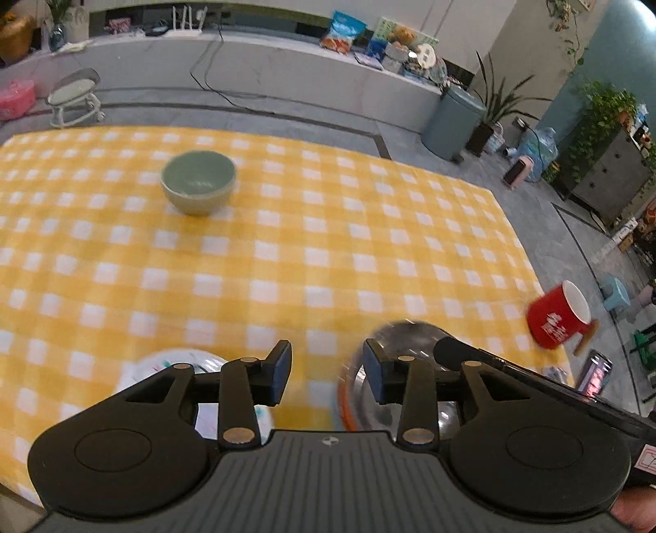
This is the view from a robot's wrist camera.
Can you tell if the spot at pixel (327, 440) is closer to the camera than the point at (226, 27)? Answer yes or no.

Yes.

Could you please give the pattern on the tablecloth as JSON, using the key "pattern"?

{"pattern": "checked"}

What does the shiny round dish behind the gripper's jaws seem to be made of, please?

It seems to be made of shiny metal.

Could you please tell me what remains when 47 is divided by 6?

The remainder is 5.

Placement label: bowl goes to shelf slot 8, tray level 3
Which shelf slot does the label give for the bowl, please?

The label gives shelf slot 8 for the bowl.

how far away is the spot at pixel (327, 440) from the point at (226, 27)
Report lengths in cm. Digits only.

185.8

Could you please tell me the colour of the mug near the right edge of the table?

The mug is red on the outside.

